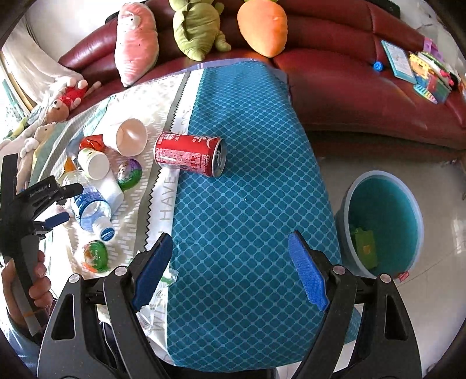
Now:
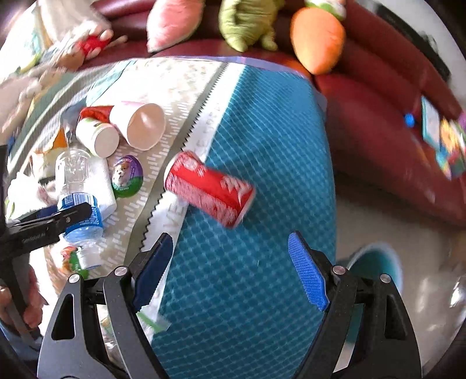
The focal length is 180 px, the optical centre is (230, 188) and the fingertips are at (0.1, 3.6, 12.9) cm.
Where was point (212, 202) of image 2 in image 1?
[189, 155]
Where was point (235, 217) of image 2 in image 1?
[209, 159]
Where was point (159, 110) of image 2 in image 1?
[138, 121]
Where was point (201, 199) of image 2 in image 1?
[182, 157]
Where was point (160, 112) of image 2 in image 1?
[140, 122]
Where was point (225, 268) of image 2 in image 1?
[218, 212]
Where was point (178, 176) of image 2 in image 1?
[162, 147]
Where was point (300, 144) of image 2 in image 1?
[261, 107]
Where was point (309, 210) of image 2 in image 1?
[281, 150]
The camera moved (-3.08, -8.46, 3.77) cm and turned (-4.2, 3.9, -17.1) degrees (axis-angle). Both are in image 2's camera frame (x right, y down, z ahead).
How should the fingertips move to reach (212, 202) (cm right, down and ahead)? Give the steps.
In image 1: (189, 155)
Lens distortion: small
Without the rotation = (189, 155) rotated by (4.2, -3.9, 17.1) degrees = (189, 128)
Parallax in y = 128 − 202 = -74 px
Pixels from centre = 128 − 188 = -60 px
Depth = (focal length × move down − pixels from centre × move ahead) ÷ parallax = (180 × (-8.46) − (-60) × 3.77) ÷ (-74) = (-1522.8 − (-226.2)) ÷ (-74) = -1296.6 ÷ (-74) = 17.5 cm
Right of the camera = (x − centre x) × depth ÷ focal length = (212 − 230) × 17.5 ÷ 180 = -1.8 cm
Down from the camera = (y − centre y) × depth ÷ focal length = (202 − 188) × 17.5 ÷ 180 = 1.4 cm
Offset = (right, down, depth) − fingertips = (-1.8, 1.4, 17.5) − (0.1, 3.6, 12.9) = (-1.9, -2.2, 4.6) cm
If I closed now, would that point be between the fingertips? no
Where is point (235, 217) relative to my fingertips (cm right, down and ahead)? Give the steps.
In image 1: (209, 159)
Lens distortion: small
Without the rotation = (209, 159) rotated by (4.2, -3.9, 17.1) degrees = (208, 138)
Parallax in y = 138 − 217 = -79 px
Pixels from centre = 138 − 188 = -50 px
Depth = (focal length × move down − pixels from centre × move ahead) ÷ parallax = (180 × (-8.46) − (-50) × 3.77) ÷ (-79) = (-1522.8 − (-188.5)) ÷ (-79) = -1334.3 ÷ (-79) = 16.9 cm
Right of the camera = (x − centre x) × depth ÷ focal length = (235 − 230) × 16.9 ÷ 180 = 0.5 cm
Down from the camera = (y − centre y) × depth ÷ focal length = (217 − 188) × 16.9 ÷ 180 = 2.7 cm
Offset = (right, down, depth) − fingertips = (0.5, 2.7, 16.9) − (0.1, 3.6, 12.9) = (0.4, -0.9, 4.0) cm
If I closed now, would that point be between the fingertips? no
